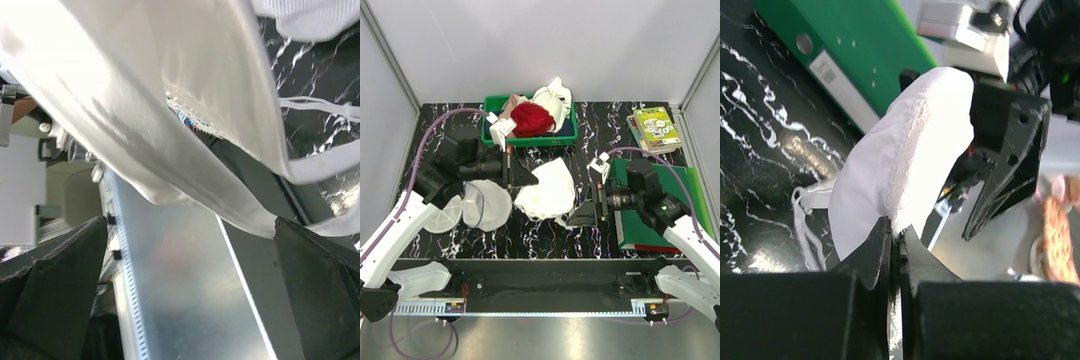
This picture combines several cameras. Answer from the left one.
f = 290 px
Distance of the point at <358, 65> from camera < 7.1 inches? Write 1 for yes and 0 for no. 0
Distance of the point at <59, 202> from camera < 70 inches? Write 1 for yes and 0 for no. 0
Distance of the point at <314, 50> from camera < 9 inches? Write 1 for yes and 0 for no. 0
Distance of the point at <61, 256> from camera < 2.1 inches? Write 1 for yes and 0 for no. 0
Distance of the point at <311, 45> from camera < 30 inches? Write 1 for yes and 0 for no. 1
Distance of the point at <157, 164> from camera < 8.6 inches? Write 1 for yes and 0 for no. 1
